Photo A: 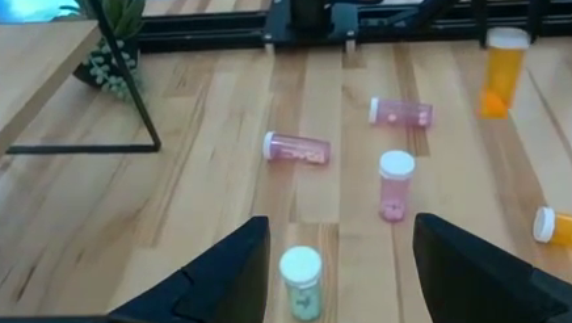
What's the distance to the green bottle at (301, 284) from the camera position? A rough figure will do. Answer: roughly 10 inches
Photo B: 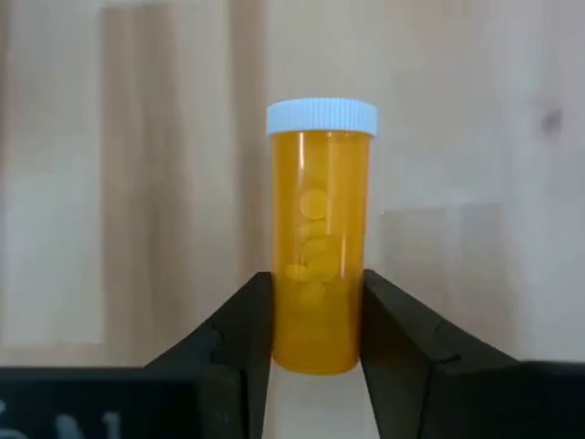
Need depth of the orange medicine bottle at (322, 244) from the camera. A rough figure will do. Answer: roughly 4 inches
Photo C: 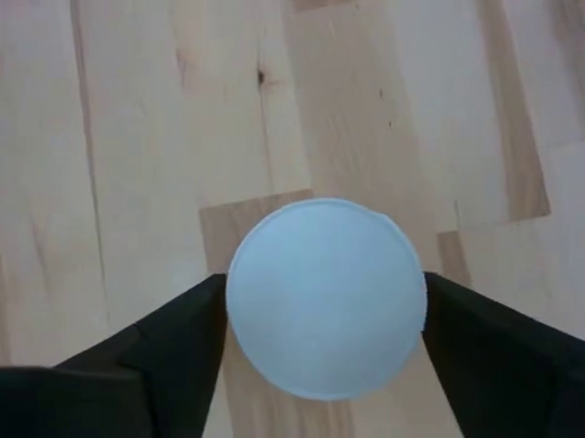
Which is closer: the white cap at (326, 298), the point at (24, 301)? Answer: the white cap at (326, 298)
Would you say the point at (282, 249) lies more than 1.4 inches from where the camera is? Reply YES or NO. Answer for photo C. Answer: YES
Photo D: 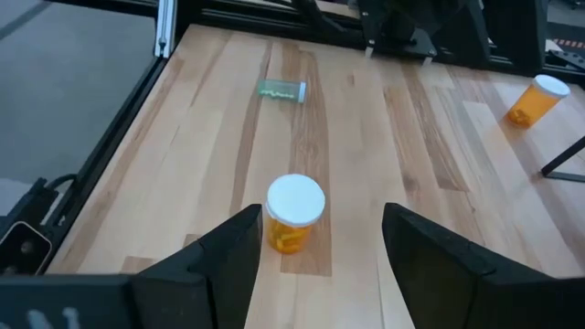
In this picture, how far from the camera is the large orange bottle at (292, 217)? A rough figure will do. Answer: roughly 9 inches
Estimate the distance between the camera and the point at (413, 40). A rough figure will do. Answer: roughly 20 inches
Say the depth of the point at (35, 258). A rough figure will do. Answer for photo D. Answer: roughly 9 inches
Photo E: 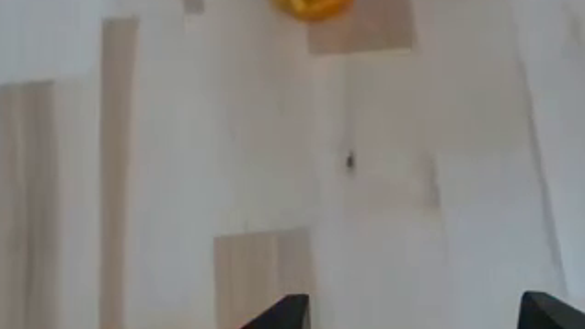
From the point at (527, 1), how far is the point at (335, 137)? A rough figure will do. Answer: roughly 4 inches
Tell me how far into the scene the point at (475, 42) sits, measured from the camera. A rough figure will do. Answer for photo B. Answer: roughly 5 inches
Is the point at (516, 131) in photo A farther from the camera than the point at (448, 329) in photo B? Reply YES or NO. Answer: YES
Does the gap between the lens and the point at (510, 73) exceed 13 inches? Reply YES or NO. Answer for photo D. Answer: YES
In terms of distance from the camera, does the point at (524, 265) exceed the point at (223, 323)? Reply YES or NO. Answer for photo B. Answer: YES
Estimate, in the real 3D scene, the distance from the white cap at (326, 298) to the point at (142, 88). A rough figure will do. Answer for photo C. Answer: roughly 5 inches
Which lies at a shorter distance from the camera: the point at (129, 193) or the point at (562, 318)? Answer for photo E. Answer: the point at (562, 318)
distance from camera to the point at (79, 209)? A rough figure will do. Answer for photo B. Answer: roughly 5 inches
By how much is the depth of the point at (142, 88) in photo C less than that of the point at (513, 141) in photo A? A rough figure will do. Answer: 10 inches
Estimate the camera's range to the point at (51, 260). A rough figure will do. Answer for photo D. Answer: roughly 9 inches
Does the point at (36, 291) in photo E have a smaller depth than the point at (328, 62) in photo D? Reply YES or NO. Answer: YES
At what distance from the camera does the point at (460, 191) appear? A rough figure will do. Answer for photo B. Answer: roughly 5 inches
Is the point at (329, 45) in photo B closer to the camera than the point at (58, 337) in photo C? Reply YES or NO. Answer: YES
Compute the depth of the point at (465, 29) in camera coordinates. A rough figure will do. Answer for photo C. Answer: roughly 6 inches
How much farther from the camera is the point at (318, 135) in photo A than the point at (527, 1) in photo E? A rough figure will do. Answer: 7 inches
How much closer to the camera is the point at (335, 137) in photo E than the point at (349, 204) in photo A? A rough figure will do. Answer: 5 inches
